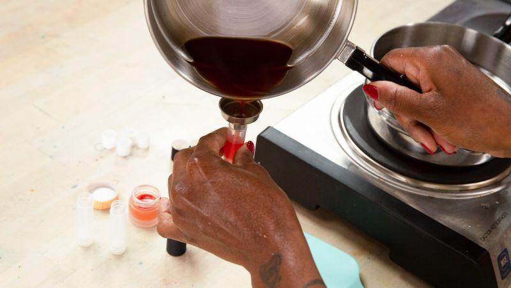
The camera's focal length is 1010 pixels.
Input: From this photo, how wide is the small glass jar?
Output: 2.4 cm.
Input: Longest side of the small glass jar — how long?
Output: 3.6 cm.
Input: What's the depth to the black pan handle at [371, 66]?
Output: 80.6 cm.
Input: distance from camera to the small glass jar?
Output: 85.5 cm.
